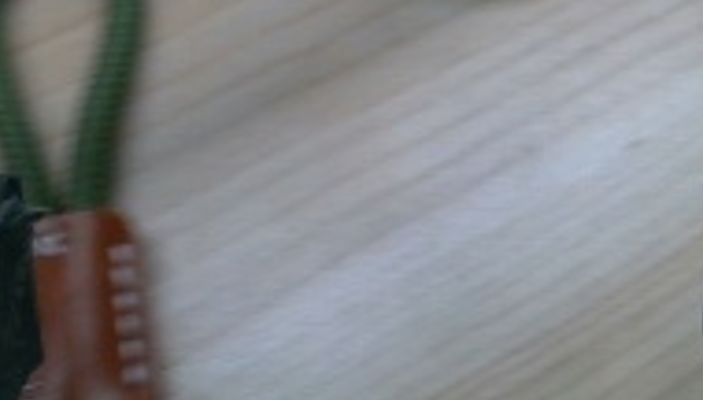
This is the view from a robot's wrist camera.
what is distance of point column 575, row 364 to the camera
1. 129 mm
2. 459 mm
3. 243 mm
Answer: 1. 129 mm
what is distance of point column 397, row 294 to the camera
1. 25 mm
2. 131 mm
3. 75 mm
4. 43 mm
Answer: 2. 131 mm
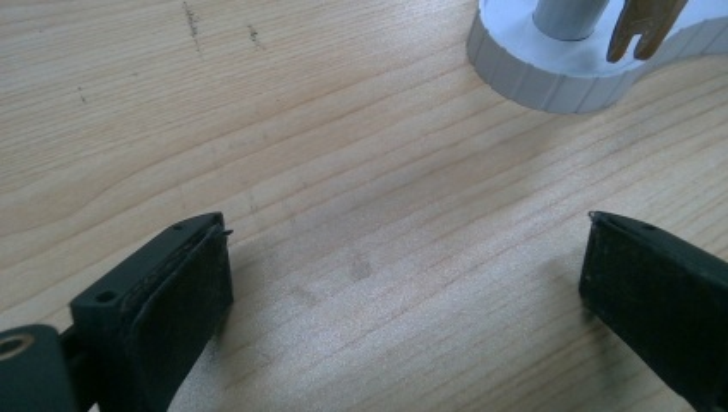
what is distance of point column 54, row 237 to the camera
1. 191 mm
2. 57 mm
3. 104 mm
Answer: 3. 104 mm
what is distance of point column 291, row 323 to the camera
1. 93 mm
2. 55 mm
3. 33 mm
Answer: 1. 93 mm
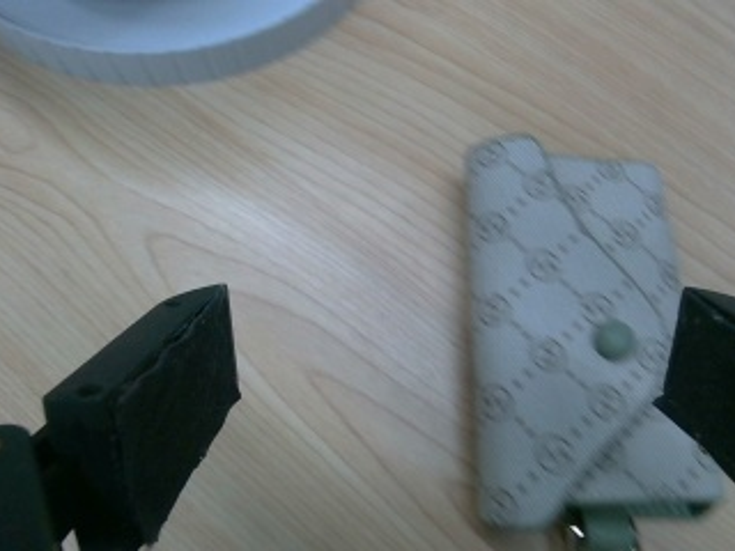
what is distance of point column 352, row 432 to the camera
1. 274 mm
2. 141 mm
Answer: 2. 141 mm
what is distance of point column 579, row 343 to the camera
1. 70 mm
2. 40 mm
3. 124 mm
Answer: 3. 124 mm
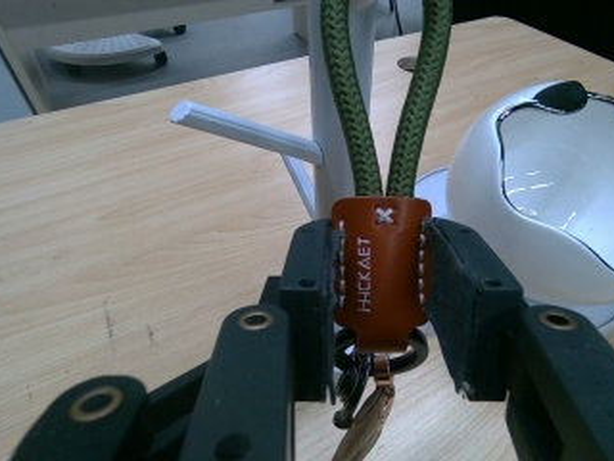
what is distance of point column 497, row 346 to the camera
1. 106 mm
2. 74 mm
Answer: 2. 74 mm
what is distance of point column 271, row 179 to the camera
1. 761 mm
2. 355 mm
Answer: 2. 355 mm
